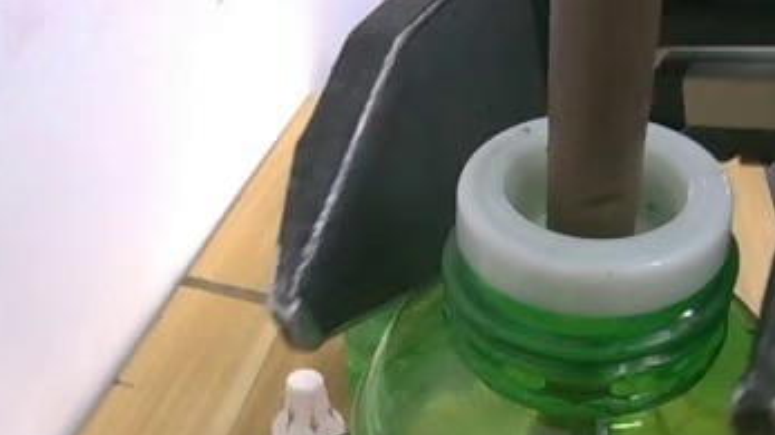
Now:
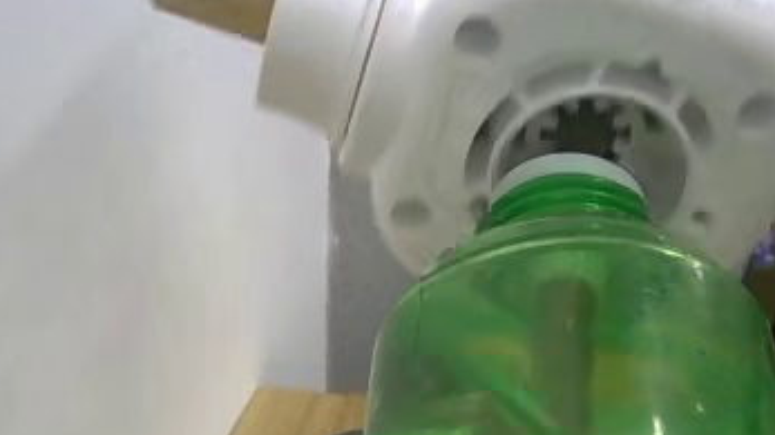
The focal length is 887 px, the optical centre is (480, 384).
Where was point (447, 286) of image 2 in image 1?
moved
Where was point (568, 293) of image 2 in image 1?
moved
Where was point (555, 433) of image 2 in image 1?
moved
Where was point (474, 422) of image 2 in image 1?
moved
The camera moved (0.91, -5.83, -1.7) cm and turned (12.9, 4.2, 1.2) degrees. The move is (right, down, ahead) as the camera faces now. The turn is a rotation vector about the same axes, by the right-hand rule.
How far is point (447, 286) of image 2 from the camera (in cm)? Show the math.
Same point in image 1: it moved, so can't triangulate
Depth ≈ 8.7 cm
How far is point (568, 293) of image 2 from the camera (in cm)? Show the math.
Same point in image 1: it moved, so can't triangulate
Depth ≈ 8.2 cm
